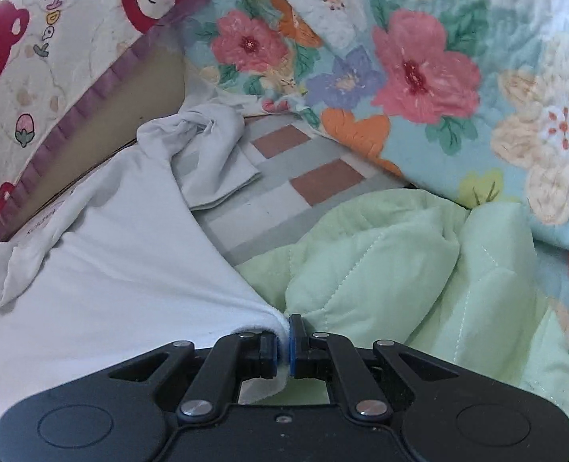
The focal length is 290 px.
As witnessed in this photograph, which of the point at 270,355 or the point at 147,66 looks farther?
the point at 147,66

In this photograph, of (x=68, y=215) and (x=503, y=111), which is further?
(x=68, y=215)

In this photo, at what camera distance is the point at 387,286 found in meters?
0.151

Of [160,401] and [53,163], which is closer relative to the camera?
[160,401]

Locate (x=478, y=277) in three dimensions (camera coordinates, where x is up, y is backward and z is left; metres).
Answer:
(-0.025, -0.148, -0.114)

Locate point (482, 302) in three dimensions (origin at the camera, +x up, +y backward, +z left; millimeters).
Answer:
(-38, -138, -111)

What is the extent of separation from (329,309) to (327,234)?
79 millimetres

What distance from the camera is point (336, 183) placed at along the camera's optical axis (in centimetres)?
31.3

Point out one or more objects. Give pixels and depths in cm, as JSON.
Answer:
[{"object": "floral blanket", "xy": [427, 71], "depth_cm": 25.5}]

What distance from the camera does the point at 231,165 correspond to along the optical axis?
390mm

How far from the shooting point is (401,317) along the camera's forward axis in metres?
0.148

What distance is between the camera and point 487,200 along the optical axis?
0.661 feet

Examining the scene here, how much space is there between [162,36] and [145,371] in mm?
654

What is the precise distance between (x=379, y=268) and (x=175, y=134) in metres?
0.469

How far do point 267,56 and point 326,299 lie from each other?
549mm

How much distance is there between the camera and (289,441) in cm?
4.6

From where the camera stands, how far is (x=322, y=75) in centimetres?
43.5

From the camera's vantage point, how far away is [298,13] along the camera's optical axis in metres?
0.402
